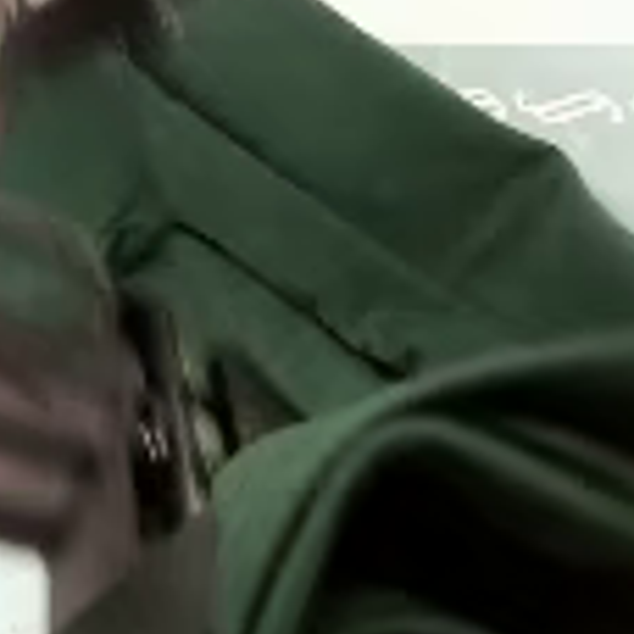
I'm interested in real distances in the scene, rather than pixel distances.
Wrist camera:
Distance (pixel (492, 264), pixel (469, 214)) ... 2 centimetres
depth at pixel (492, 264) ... 40 centimetres
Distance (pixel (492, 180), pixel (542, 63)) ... 4 centimetres
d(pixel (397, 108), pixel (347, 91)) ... 2 centimetres
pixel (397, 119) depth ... 41 centimetres
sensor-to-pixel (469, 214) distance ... 41 centimetres
